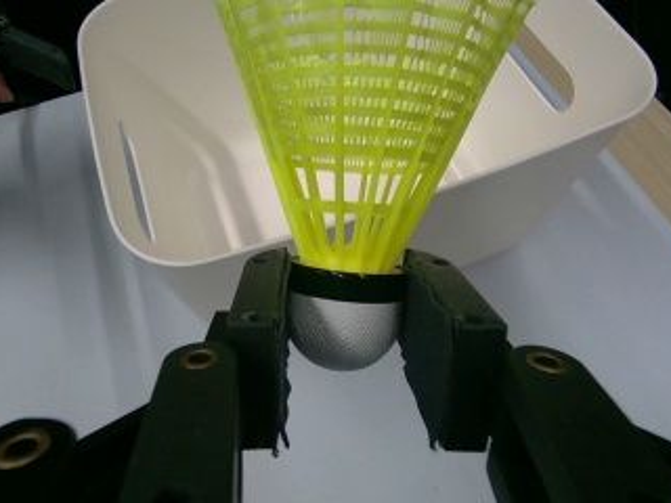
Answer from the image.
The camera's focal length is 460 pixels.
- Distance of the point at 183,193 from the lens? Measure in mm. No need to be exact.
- 346 millimetres
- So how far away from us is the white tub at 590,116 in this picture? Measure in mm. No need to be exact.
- 264 millimetres
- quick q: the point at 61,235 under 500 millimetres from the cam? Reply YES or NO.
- YES
